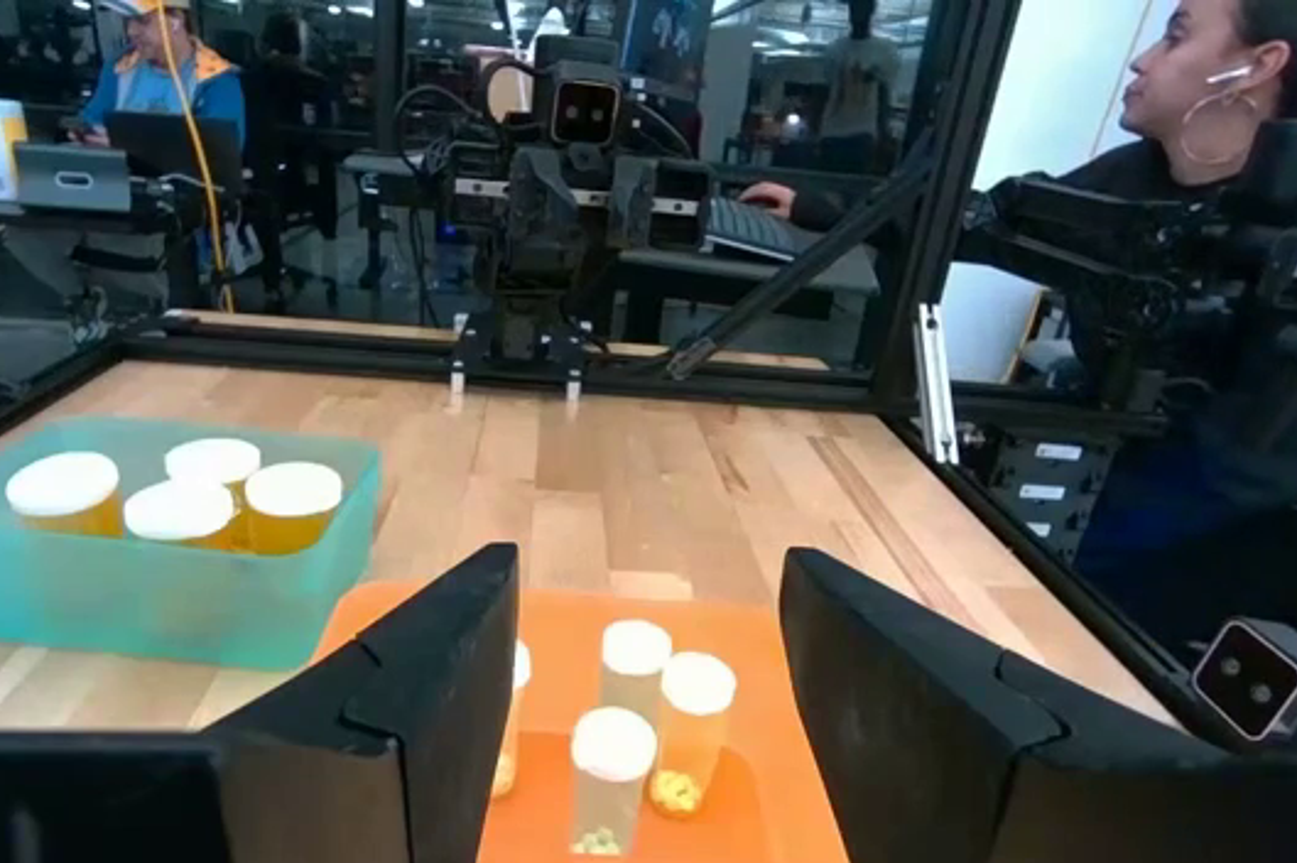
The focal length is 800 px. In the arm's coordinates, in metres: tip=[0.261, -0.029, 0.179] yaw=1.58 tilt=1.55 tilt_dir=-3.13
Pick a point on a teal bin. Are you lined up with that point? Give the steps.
Teal bin: at (47, 589)
Spot straight below the gripper: below the picture
Offset right in the picture ≈ -0.234 m
Offset up in the picture ≈ 0.210 m
Picture right, in the arm's axes = (cos(yaw), sin(yaw)) = (cos(1.58), sin(1.58)) = (-0.009, 1.000)
Picture up, in the arm's axes = (-sin(yaw), cos(yaw)) = (-1.000, -0.009)
Move = offset right · picture right + offset up · picture up = -0.234 · (-0.009, 1.000) + 0.210 · (-1.000, -0.009) = (-0.208, -0.236) m
Goal = tip + move = (0.261, -0.029) + (-0.208, -0.236) = (0.053, -0.265) m
Distance to move = √((-0.208)² + (-0.236)²) = 0.315 m
Lined up (within 0.02 m)? 0.315 ≥ 0.02, so no
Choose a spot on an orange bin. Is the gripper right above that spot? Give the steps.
Orange bin: at (761, 834)
Spot straight below the gripper: below the picture
Offset right in the picture ≈ 0.082 m
Offset up in the picture ≈ 0.141 m
Picture right, in the arm's axes = (cos(yaw), sin(yaw)) = (cos(1.58), sin(1.58)) = (-0.009, 1.000)
Picture up, in the arm's axes = (-sin(yaw), cos(yaw)) = (-1.000, -0.009)
Move = offset right · picture right + offset up · picture up = 0.082 · (-0.009, 1.000) + 0.141 · (-1.000, -0.009) = (-0.142, 0.081) m
Goal = tip + move = (0.261, -0.029) + (-0.142, 0.081) = (0.119, 0.052) m
Distance to move = √((-0.142)² + 0.081²) = 0.163 m
Lined up (within 0.02 m)? 0.163 ≥ 0.02, so no
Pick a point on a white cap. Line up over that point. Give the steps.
White cap: at (64, 481)
Spot straight below the gripper: below the picture
Offset right in the picture ≈ -0.244 m
Offset up in the picture ≈ 0.245 m
Picture right, in the arm's axes = (cos(yaw), sin(yaw)) = (cos(1.58), sin(1.58)) = (-0.009, 1.000)
Picture up, in the arm's axes = (-sin(yaw), cos(yaw)) = (-1.000, -0.009)
Move = offset right · picture right + offset up · picture up = -0.244 · (-0.009, 1.000) + 0.245 · (-1.000, -0.009) = (-0.243, -0.246) m
Goal = tip + move = (0.261, -0.029) + (-0.243, -0.246) = (0.018, -0.275) m
Distance to move = √((-0.243)² + (-0.246)²) = 0.346 m
Lined up to begin with (within 0.02 m)? 0.346 ≥ 0.02, so no
